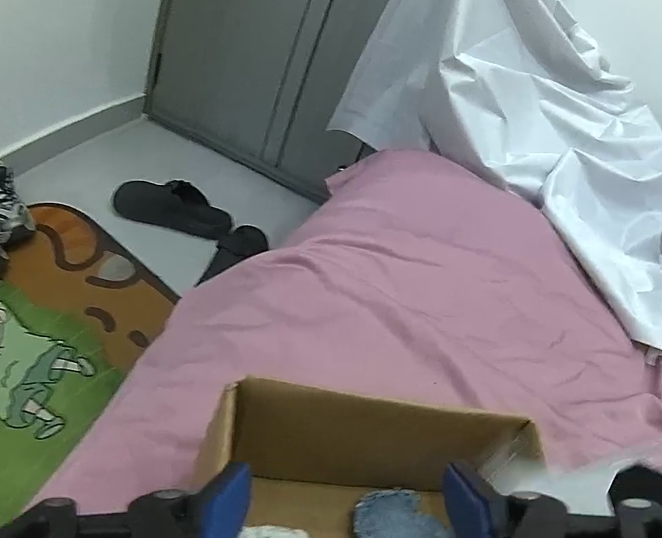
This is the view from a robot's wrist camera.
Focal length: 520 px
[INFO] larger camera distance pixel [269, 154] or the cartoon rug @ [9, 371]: Pixel [269, 154].
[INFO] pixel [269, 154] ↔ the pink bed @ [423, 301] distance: 106.2 cm.
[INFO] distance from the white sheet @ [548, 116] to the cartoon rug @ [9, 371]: 98.5 cm.
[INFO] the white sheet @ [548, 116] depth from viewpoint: 75.8 cm.
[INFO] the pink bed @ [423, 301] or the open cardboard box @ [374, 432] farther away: The pink bed.
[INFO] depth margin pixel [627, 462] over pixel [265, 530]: 14.5 cm.
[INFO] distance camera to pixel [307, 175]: 139.1 cm.
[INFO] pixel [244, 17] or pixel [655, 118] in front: Pixel [655, 118].
